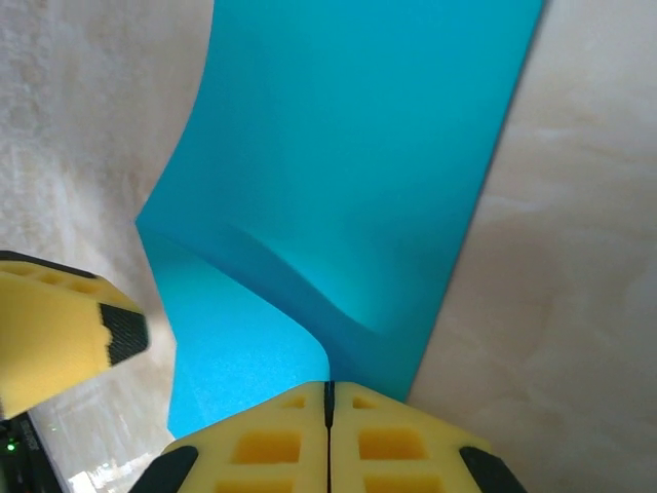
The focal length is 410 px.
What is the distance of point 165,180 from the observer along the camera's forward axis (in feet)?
0.51

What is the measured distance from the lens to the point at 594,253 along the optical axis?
0.212 feet

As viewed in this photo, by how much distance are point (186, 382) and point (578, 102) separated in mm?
159

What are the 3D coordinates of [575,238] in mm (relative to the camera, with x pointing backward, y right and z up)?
(-66, 41, 2)

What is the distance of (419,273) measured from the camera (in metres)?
0.09

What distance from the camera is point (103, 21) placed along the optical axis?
17.8cm

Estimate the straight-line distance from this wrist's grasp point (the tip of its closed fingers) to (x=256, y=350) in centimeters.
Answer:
4.2

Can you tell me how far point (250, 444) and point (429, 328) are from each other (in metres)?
0.04

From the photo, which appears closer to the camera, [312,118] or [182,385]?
[312,118]

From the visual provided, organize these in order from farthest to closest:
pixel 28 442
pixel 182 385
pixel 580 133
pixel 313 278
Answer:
pixel 28 442, pixel 182 385, pixel 313 278, pixel 580 133

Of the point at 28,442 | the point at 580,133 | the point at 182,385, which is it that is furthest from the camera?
the point at 28,442

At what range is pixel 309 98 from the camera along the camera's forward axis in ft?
0.33

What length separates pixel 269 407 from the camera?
78mm

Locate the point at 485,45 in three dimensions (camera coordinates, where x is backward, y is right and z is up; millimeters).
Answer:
(-72, 28, 37)

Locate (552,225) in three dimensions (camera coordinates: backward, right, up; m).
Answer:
(-0.068, 0.038, 0.004)

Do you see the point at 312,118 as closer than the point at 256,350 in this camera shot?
Yes

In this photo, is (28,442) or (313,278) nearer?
(313,278)

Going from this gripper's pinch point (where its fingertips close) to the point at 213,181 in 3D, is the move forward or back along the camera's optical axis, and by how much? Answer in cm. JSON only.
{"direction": "forward", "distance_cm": 4.0}

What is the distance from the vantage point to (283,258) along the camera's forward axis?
11.4cm

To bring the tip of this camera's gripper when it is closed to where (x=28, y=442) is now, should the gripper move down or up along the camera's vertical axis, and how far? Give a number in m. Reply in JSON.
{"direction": "down", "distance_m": 0.147}

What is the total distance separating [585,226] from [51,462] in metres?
0.45

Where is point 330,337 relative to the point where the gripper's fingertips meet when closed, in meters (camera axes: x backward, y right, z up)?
(-0.012, 0.000, 0.013)

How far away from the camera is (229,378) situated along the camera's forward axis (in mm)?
140

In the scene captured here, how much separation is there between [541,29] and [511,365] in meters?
0.06

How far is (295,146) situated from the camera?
107 millimetres

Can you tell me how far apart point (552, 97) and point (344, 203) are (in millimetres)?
48

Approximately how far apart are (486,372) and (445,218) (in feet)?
0.10
